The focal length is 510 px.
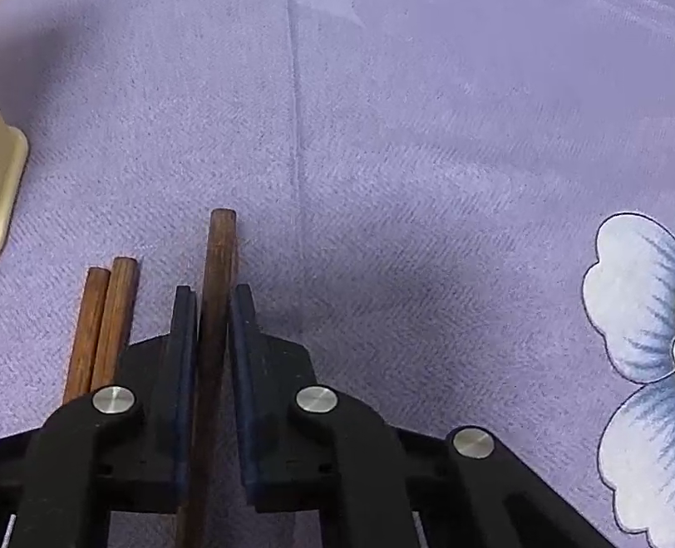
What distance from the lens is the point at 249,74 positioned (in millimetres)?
177

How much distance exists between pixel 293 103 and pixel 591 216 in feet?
0.370

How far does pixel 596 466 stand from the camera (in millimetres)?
125

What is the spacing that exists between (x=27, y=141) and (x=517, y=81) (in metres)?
0.189

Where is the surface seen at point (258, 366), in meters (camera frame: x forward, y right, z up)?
(0.094, -0.014, -0.017)

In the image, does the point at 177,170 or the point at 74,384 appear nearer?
the point at 74,384

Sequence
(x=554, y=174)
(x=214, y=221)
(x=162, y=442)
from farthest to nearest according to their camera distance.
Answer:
1. (x=554, y=174)
2. (x=214, y=221)
3. (x=162, y=442)

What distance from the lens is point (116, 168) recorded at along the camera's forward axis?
154mm

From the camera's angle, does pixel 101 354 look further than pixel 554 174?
No

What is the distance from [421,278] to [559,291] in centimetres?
4.5

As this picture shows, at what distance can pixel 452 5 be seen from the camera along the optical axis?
20.3 cm

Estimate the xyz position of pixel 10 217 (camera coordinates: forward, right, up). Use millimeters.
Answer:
(142, -106, 15)

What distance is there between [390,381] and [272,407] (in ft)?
0.179

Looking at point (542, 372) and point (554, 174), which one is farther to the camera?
point (554, 174)

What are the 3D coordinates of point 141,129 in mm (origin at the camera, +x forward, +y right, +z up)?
(162, -67, 49)

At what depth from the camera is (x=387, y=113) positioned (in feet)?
0.566

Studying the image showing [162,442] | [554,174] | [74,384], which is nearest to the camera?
[162,442]

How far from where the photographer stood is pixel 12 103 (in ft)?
0.537

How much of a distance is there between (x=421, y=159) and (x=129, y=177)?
9.6 cm

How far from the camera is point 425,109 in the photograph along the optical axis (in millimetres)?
175

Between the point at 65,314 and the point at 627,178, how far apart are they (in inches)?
7.68

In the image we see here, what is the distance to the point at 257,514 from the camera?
0.378 ft

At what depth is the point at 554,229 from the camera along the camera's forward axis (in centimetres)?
15.7
